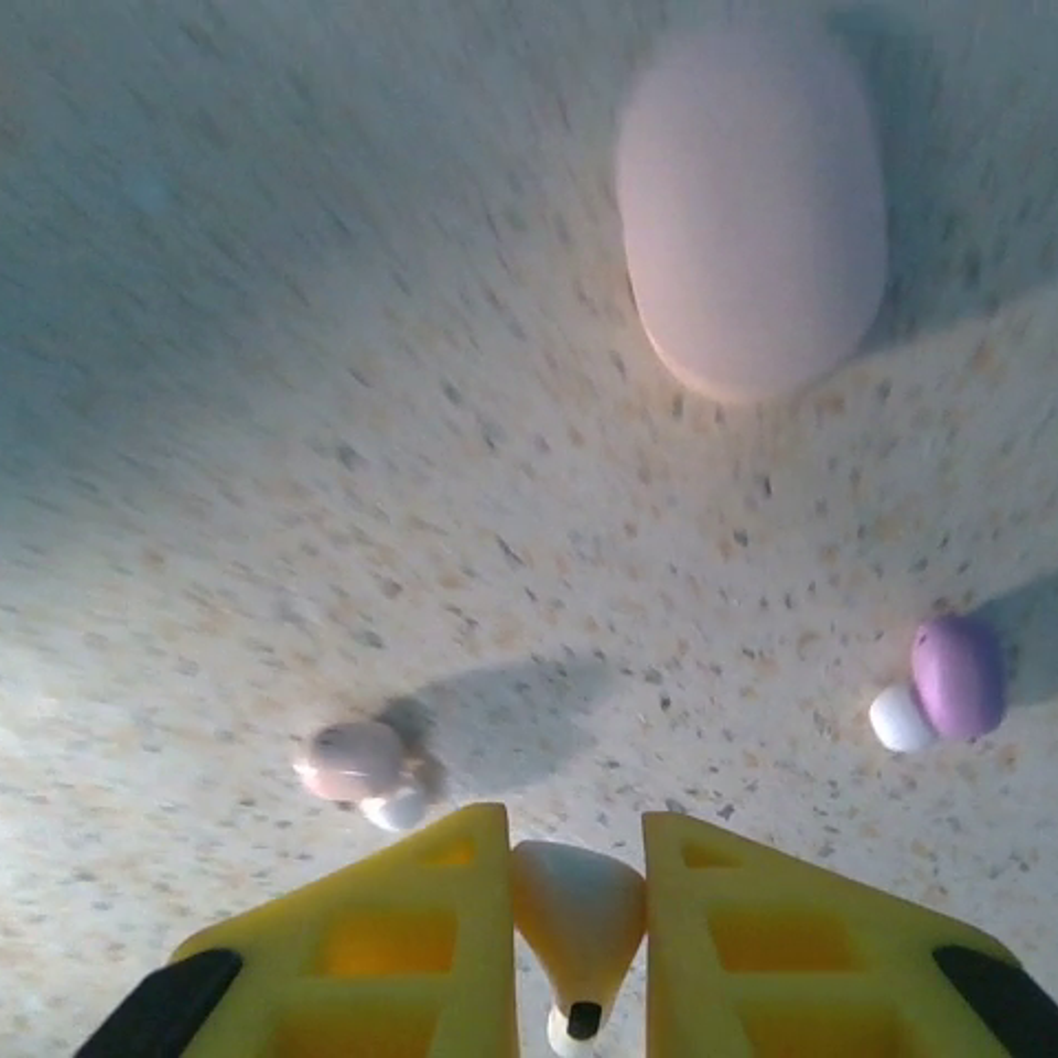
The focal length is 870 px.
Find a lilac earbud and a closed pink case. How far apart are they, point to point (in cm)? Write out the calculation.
Lilac earbud: pixel (957, 677), depth ≈ 14.4 cm
Closed pink case: pixel (754, 210), depth ≈ 13.3 cm
Offset across the image ≈ 8.3 cm
Depth offset = 14.4 - 13.3 = 1.1 cm
Total distance = sqrt(offset across the image^2 + depth offset^2) = sqrt(8.3^2 + 1.1^2) = 8.4 cm
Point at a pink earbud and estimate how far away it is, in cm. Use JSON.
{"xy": [358, 761], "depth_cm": 17.0}
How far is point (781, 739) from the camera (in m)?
0.164
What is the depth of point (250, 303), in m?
0.180
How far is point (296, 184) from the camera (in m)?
0.176
